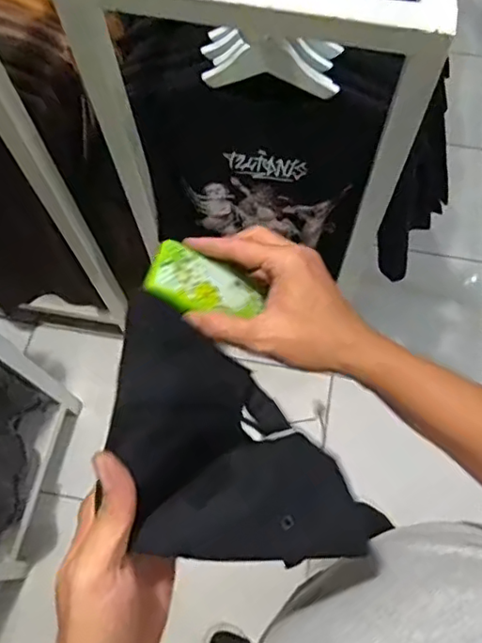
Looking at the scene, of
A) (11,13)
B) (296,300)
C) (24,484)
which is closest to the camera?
(296,300)

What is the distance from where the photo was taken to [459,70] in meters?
1.709

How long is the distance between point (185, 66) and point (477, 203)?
1.139 m

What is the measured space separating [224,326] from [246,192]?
544mm

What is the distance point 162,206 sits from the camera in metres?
0.972

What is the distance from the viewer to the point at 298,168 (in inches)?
33.60

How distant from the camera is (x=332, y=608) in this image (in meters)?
0.381

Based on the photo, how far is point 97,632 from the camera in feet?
1.006

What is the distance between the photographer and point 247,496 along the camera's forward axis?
353 mm

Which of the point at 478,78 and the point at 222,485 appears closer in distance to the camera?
the point at 222,485

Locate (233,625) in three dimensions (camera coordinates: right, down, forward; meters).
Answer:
(-0.013, 0.638, 1.288)

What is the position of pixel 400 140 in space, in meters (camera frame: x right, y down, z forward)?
(0.187, -0.212, 0.652)

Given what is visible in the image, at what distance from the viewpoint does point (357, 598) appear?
371 mm

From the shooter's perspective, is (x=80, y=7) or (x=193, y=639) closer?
(x=80, y=7)

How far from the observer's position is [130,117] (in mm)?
754

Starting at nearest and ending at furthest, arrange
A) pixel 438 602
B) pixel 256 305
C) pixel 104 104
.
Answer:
1. pixel 438 602
2. pixel 256 305
3. pixel 104 104

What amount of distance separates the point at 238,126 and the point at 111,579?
69.5 centimetres

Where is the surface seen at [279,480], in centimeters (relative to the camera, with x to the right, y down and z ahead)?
(2.4, 9.6, 36.2)

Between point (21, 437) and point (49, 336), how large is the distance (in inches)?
15.98

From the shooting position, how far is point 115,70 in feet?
2.214

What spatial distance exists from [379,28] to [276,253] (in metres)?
0.265

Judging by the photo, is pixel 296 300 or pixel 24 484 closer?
pixel 296 300

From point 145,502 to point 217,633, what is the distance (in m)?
1.080
